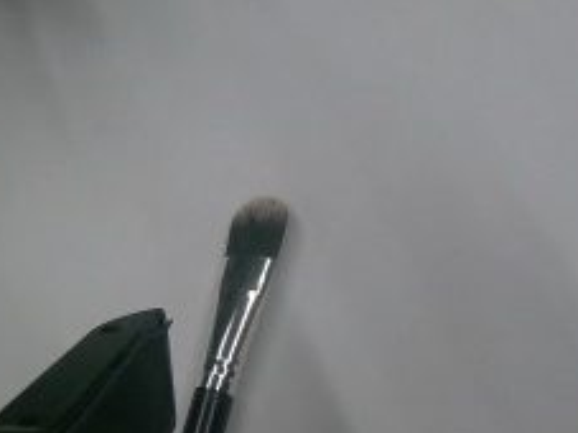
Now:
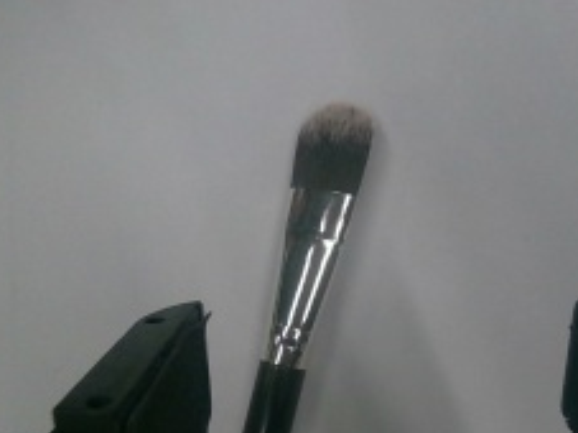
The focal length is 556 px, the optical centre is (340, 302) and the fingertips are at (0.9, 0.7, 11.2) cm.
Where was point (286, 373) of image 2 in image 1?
[217, 397]
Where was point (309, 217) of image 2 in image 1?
[238, 276]
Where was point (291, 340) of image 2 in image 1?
[222, 369]
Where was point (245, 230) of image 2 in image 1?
[186, 289]
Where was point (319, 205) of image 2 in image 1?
[246, 266]
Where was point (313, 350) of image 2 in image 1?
[240, 381]
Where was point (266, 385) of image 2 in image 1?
[198, 410]
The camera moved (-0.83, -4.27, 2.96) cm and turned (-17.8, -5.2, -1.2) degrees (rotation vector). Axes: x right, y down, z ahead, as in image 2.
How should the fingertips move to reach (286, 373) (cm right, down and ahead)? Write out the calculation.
Match in image 1: (217, 397)
Lens distortion: small
Without the rotation = (217, 397) rotated by (17.8, 5.2, 1.2) degrees = (270, 221)
Parallax in y = 221 - 373 = -152 px
Pixels from centre = 221 - 302 = -81 px
Depth = (focal length * move down - pixels from centre * move ahead) / parallax = (556 * (-4.27) - (-81) * 2.96) / (-152) = (-2374.12 - (-239.76)) / (-152) = -2134.36 / (-152) = 14.0 cm
Right of the camera = (x - centre x) * depth / focal length = (286 - 340) * 14.0 / 556 = -1.4 cm
Down from the camera = (y - centre y) * depth / focal length = (373 - 302) * 14.0 / 556 = 1.8 cm
From the fingertips = (right, down, depth) - fingertips = (-1.4, 1.8, 14.0) - (0.9, 0.7, 11.2) = (-2.3, 1.1, 2.8) cm
Is that point where the fingertips would close? no
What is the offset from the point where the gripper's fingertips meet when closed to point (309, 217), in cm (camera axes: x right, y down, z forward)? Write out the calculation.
Match in image 1: (238, 276)
Lens distortion: small
Without the rotation = (238, 276) rotated by (17.8, 5.2, 1.2) degrees = (287, 94)
Parallax in y = 94 - 217 = -123 px
Pixels from centre = 94 - 302 = -208 px
Depth = (focal length * move down - pixels from centre * move ahead) / parallax = (556 * (-4.27) - (-208) * 2.96) / (-123) = (-2374.12 - (-615.68)) / (-123) = -1758.44 / (-123) = 14.3 cm
Right of the camera = (x - centre x) * depth / focal length = (309 - 340) * 14.3 / 556 = -0.8 cm
Down from the camera = (y - centre y) * depth / focal length = (217 - 302) * 14.3 / 556 = -2.2 cm
From the fingertips = (right, down, depth) - fingertips = (-0.8, -2.2, 14.3) - (0.9, 0.7, 11.2) = (-1.7, -2.9, 3.1) cm
Is that point where the fingertips would close? no
